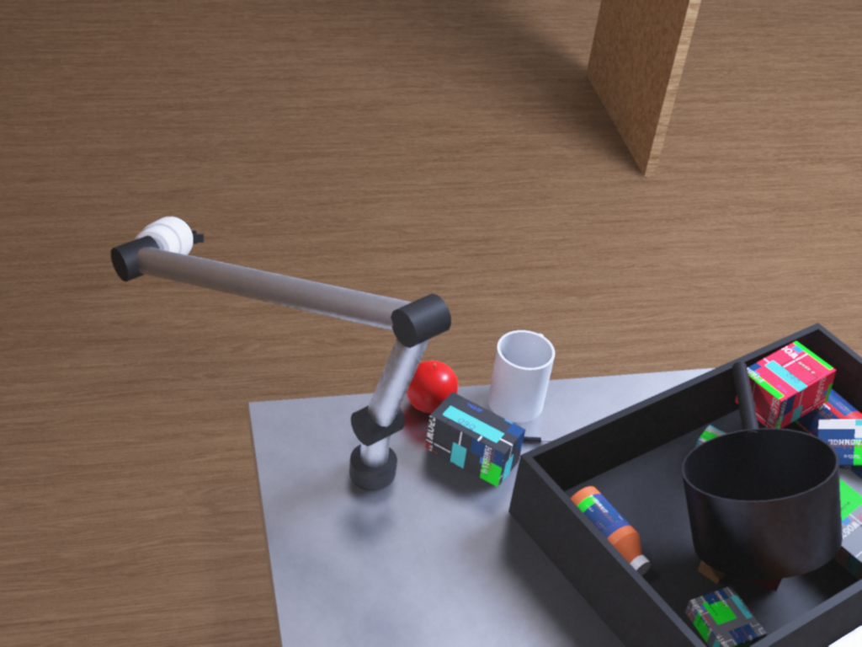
What depth does the camera see the mug seen at x=518, y=383 at?
A: 3.5 feet B: 6.2 feet
B
From where the camera stands, is the point at x=752, y=318 or the point at x=491, y=482 closer?
A: the point at x=752, y=318 B: the point at x=491, y=482
B
Checking: how far is the point at x=817, y=77 from my camera right now?
A: 13.8 feet B: 7.5 feet
A
How far off is the box seen at x=725, y=619 from whoever took this picture?
A: 5.4 feet B: 1.5 feet C: 2.8 feet D: 0.8 feet
A
What's the distance to the pot seen at x=763, y=475 from the camera position?
A: 8.7 feet B: 5.7 feet
B
What's the as-the-crow-flies distance from the box seen at x=725, y=619 to the point at x=845, y=471?
A: 1.0 feet B: 0.5 feet C: 0.2 feet
A
